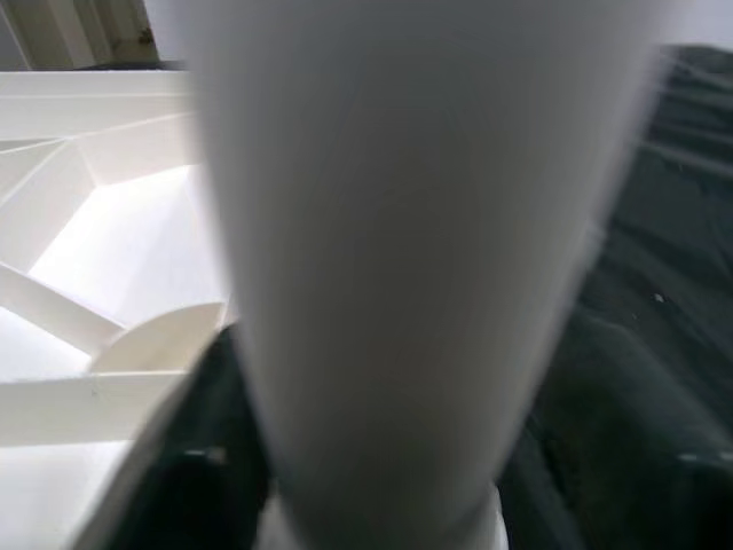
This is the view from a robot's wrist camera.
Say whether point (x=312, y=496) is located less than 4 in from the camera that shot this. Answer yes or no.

yes

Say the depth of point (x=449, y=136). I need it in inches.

2.0 in

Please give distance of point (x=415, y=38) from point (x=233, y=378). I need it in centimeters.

4.8 cm

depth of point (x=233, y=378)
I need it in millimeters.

64 mm

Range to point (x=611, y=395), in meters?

0.063 m

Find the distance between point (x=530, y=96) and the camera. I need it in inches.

2.0 in

